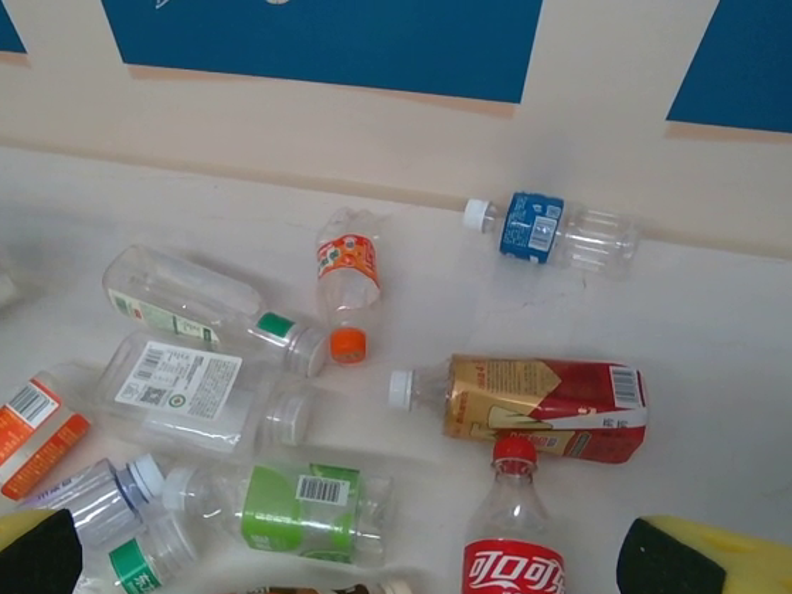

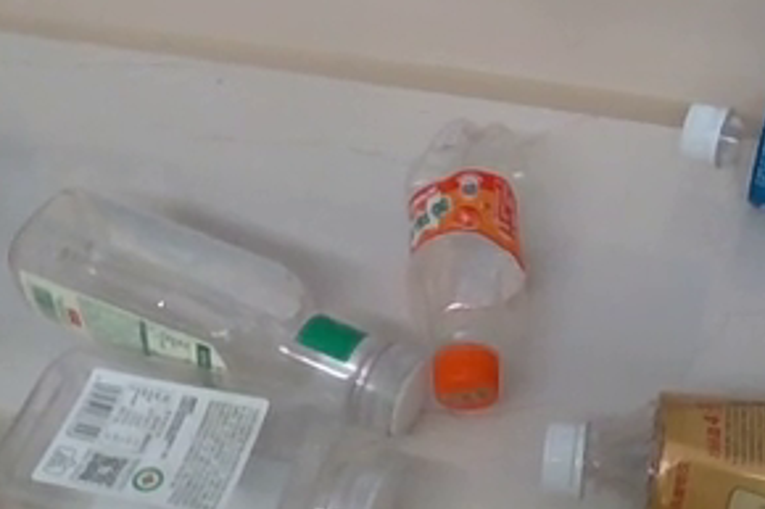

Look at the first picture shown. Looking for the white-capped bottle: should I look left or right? Left
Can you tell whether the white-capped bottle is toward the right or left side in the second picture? Left
